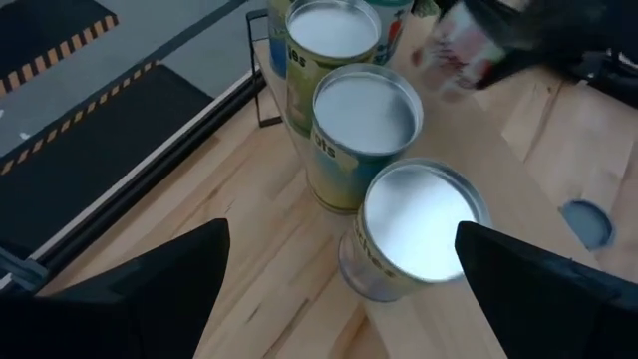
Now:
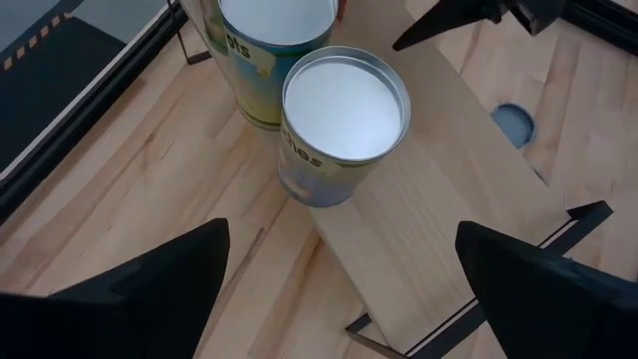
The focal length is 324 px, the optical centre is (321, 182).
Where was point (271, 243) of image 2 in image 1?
[314, 316]
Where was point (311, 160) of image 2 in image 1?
[383, 269]
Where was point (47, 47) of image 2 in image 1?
[137, 88]
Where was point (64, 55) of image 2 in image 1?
[148, 96]
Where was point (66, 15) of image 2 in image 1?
[157, 62]
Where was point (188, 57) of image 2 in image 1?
[261, 120]
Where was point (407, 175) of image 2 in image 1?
hidden
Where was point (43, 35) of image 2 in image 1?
[136, 78]
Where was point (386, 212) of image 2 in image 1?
[445, 316]
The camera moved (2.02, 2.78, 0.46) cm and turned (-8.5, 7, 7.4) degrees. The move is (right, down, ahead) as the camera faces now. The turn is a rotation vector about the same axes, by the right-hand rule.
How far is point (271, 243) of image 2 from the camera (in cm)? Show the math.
In image 1: (314, 316)
Lens distortion: small
Corrected for the turn = (314, 316) rotated by (8.5, -7, -7.4) degrees = (289, 266)
Disparity in y = 266 - 243 = 23 px
Pixels from centre = 266 - 182 = 84 px
Depth = (focal length · move down - pixels from centre · move ahead) / disparity = (324 · 2.78 - 84 · 0.46) / 23 = (900.72 - 38.64) / 23 = 862.08 / 23 = 37.5 cm
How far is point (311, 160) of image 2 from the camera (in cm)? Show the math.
In image 1: (383, 269)
Lens distortion: small
Corrected for the turn = (383, 269) rotated by (8.5, -7, -7.4) degrees = (349, 212)
Disparity in y = 212 - 160 = 52 px
Pixels from centre = 212 - 182 = 30 px
Depth = (focal length · move down - pixels from centre · move ahead) / disparity = (324 · 2.78 - 30 · 0.46) / 52 = (900.72 - 13.8) / 52 = 886.92 / 52 = 17.1 cm
